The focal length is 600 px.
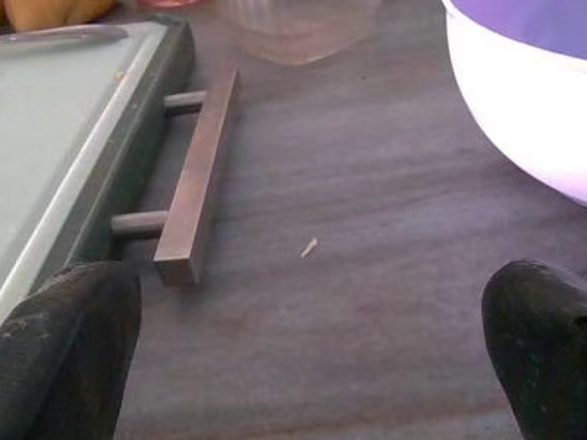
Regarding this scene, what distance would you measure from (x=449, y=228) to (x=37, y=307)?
0.469ft

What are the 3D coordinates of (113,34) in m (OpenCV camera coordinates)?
(-0.095, -0.098, 0.316)

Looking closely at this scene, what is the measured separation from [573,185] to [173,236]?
0.373 ft

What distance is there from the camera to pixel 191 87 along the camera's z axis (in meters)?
0.303

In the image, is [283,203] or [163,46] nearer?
[283,203]

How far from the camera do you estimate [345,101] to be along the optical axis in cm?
27.0

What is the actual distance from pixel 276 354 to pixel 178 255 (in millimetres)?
40

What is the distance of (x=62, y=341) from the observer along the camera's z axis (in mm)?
69

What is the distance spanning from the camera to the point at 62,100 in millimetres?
260

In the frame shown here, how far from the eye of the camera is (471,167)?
21.7cm

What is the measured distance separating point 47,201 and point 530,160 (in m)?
0.150

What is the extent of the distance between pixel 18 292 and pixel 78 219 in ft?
0.110

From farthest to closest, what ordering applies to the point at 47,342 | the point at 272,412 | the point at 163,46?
the point at 163,46
the point at 272,412
the point at 47,342

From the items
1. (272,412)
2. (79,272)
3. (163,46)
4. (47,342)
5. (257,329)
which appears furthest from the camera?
(163,46)

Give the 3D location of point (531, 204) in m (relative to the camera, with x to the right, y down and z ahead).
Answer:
(0.078, -0.005, 0.197)

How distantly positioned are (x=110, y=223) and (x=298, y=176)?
0.071 metres

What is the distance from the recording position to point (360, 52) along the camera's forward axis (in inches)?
12.36

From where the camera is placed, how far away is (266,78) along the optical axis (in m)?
0.300

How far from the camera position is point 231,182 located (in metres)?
0.227

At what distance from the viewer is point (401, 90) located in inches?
10.75

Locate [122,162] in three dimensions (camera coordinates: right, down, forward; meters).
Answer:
(-0.061, -0.021, 0.213)

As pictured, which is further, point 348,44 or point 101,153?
point 348,44

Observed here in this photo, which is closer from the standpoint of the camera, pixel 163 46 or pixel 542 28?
pixel 542 28
